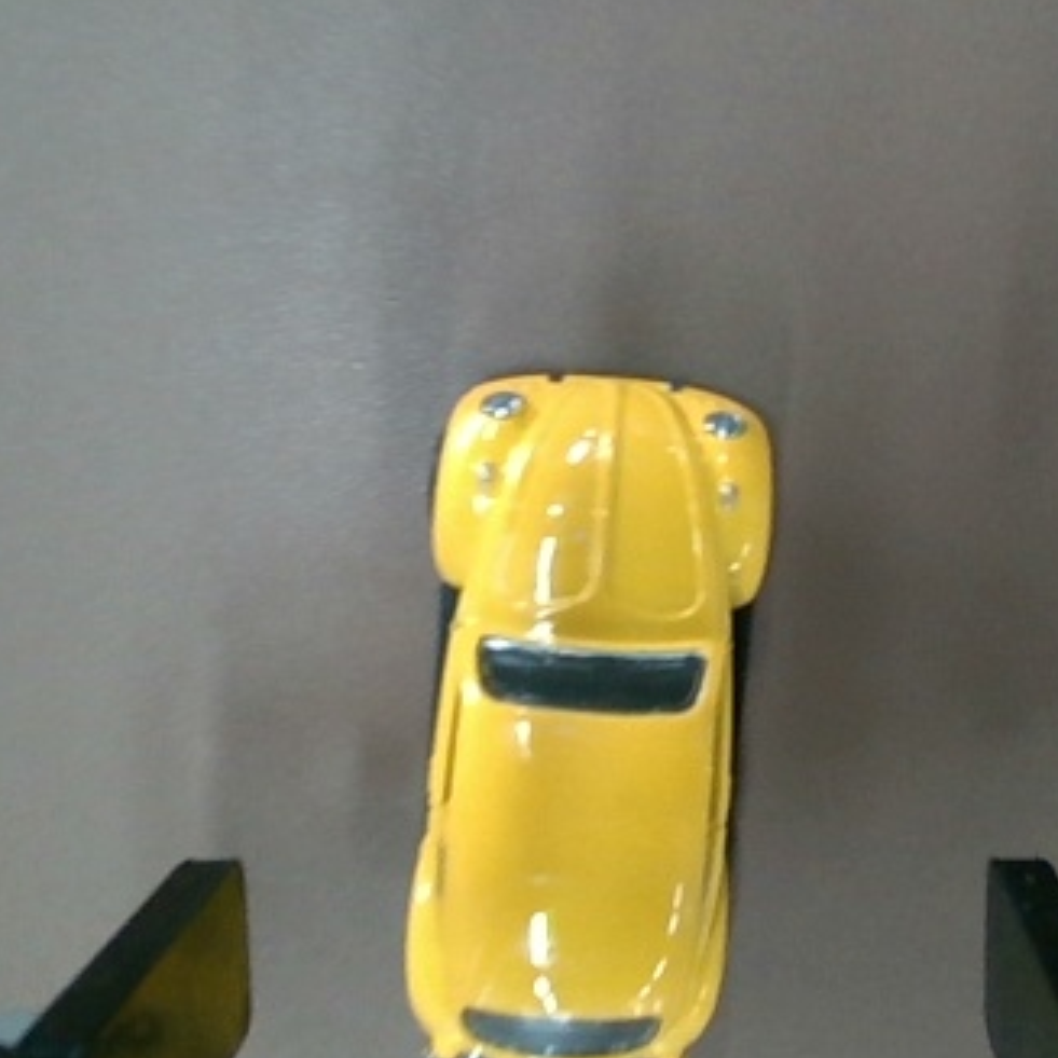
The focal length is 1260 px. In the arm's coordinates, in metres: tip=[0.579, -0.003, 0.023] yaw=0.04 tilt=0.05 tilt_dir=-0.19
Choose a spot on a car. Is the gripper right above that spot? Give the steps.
Car: at (600, 499)
Spot straight below the gripper: (620, 882)
Error right in the picture ≈ -0.002 m
Error up in the picture ≈ 0.049 m
Picture right, in the arm's axes = (cos(yaw), sin(yaw)) = (cos(0.04), sin(0.04)) = (0.999, 0.040)
Picture up, in the arm's axes = (-sin(yaw), cos(yaw)) = (-0.040, 0.999)
Move = error right * picture right + error up * picture up = -0.002 * (0.999, 0.040) + 0.049 * (-0.040, 0.999) = (-0.004, 0.049) m
Target = tip + move = (0.579, -0.003) + (-0.004, 0.049) = (0.575, 0.046) m
Distance to move = sqrt((-0.004)^2 + 0.049^2) = 0.049 m
Lined up (within 0.02 m)? 0.049 >= 0.02, so no
